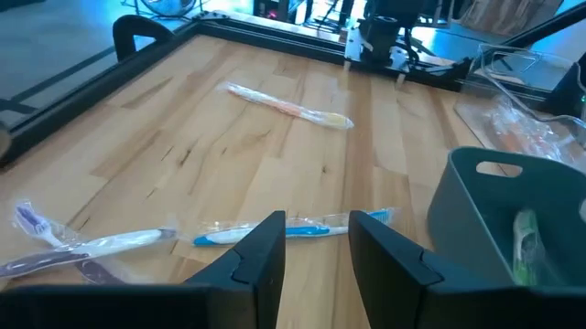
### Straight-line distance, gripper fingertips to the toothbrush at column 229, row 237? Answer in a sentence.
The toothbrush at column 229, row 237 lies roughly 16.4 centimeters from the fingertips.

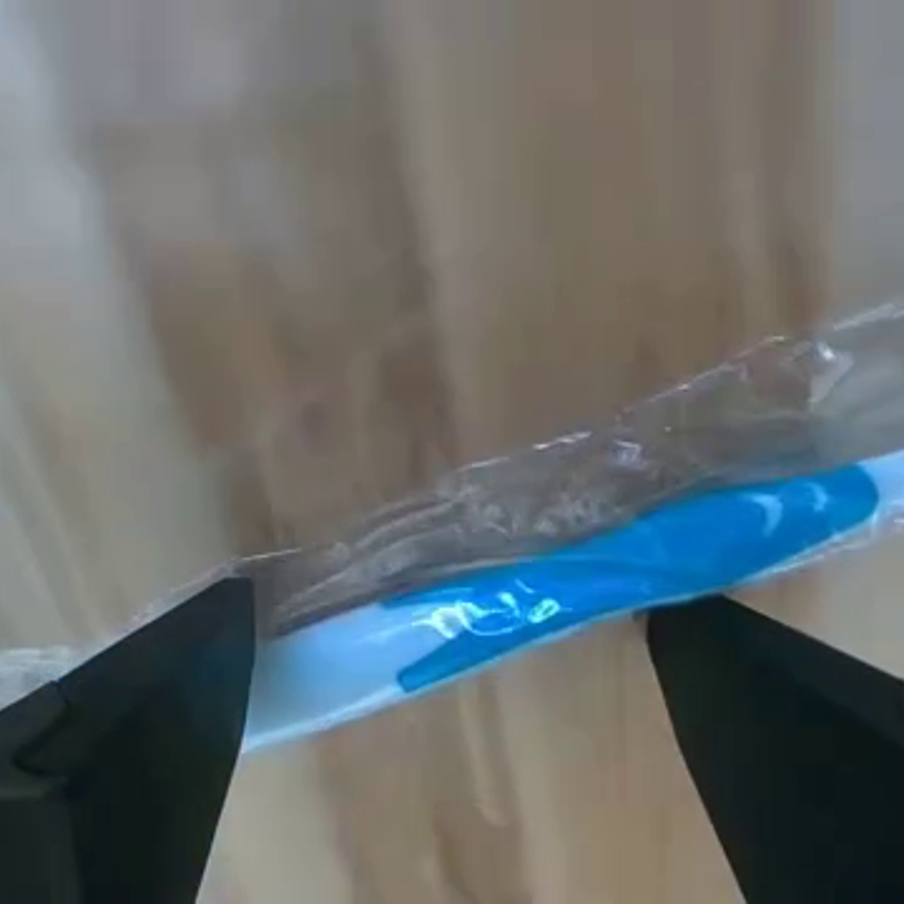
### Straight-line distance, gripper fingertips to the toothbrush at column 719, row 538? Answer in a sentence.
The toothbrush at column 719, row 538 lies roughly 3.3 centimeters from the fingertips.

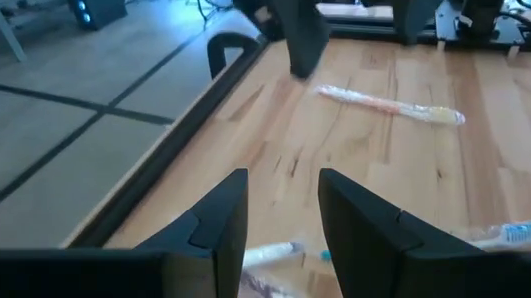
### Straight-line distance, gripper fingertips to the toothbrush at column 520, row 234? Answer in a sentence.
The toothbrush at column 520, row 234 lies roughly 28.1 centimeters from the fingertips.

